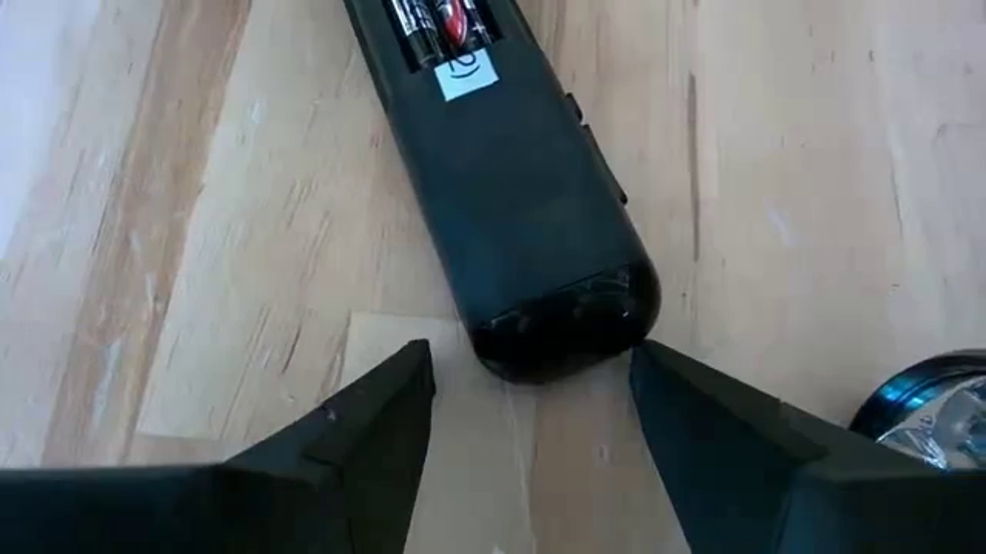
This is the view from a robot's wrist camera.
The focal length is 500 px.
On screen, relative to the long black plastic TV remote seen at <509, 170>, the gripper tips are lower.
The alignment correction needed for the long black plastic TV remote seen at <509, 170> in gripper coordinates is 1 centimetre to the left and 4 centimetres up.
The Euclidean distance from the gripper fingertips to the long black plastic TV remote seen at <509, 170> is 4 centimetres.
